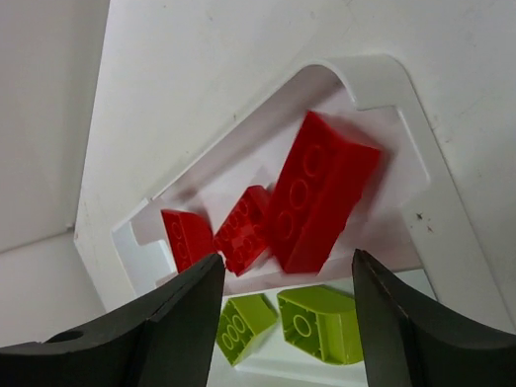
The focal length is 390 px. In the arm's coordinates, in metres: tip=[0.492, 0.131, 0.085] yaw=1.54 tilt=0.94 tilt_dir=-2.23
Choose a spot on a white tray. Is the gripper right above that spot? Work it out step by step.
White tray: pixel (379, 73)
Spot straight below the gripper: (370, 222)
Gap right in the image ~ 0.014 m
Gap up in the image ~ 0.065 m
Image right, in the arm's axes = (cos(yaw), sin(yaw)) = (cos(1.54), sin(1.54)) = (0.031, 1.000)
Image up, in the arm's axes = (-sin(yaw), cos(yaw)) = (-1.000, 0.031)
Move = gap right * image right + gap up * image up = 0.014 * (0.031, 1.000) + 0.065 * (-1.000, 0.031) = (-0.065, 0.016) m
New position = tip + move = (0.492, 0.131) + (-0.065, 0.016) = (0.427, 0.147) m
Length of the move = sqrt((-0.065)**2 + 0.016**2) = 0.067 m
Lined up (within 0.02 m)? 0.067 >= 0.02, so no
